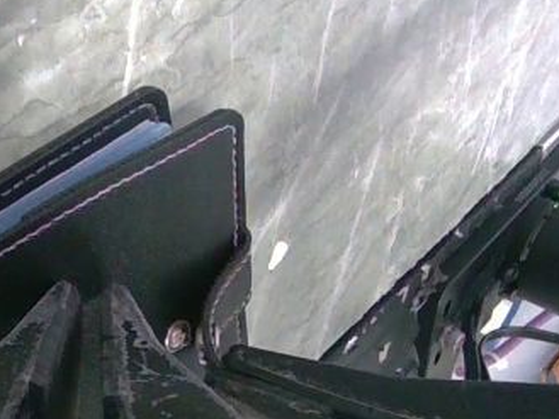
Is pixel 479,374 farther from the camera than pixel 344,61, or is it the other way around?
pixel 479,374
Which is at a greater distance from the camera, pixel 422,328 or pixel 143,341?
pixel 422,328
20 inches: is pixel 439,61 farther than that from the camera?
nope
